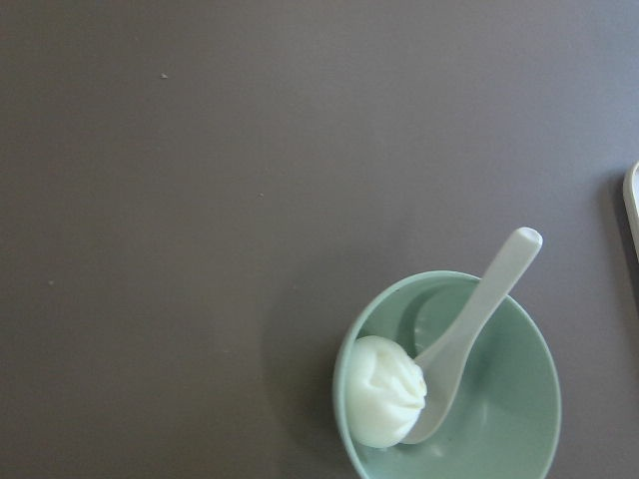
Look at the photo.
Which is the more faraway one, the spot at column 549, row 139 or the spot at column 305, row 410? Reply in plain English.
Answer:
The spot at column 549, row 139.
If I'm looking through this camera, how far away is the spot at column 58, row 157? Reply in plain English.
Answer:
Roughly 26.7 centimeters.
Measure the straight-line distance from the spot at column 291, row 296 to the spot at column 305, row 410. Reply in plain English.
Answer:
About 6.8 centimeters.
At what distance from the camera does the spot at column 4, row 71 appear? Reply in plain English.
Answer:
26.8 centimeters, roughly.
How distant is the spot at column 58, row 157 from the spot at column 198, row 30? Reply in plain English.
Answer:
I get 12.2 centimeters.
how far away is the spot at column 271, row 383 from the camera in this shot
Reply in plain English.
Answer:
About 27.5 centimeters from the camera.
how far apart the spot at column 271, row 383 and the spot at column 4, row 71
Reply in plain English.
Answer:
Roughly 24.0 centimeters.
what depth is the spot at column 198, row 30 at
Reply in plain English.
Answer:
It's 30.8 centimeters away.
